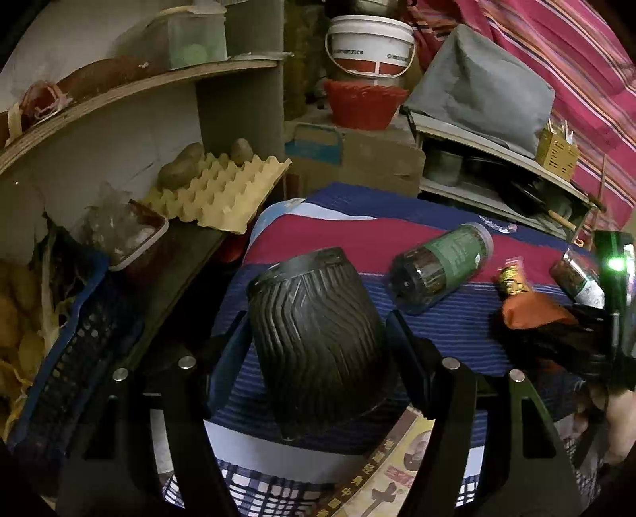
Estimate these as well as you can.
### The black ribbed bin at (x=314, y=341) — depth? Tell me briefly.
About 93 mm from the camera.

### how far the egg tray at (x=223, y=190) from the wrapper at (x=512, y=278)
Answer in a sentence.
It comes to 515 mm.

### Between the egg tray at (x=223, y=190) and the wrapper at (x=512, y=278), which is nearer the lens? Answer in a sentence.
It looks like the wrapper is nearer.

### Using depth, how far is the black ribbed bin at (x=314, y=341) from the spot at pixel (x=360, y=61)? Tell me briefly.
Around 818 mm, point to point.

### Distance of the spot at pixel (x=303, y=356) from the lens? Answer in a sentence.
It's roughly 89 mm from the lens.

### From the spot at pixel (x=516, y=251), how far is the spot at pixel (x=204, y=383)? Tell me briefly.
roughly 391 mm

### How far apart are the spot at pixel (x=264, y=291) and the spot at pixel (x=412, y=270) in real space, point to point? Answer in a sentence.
I get 136 mm.

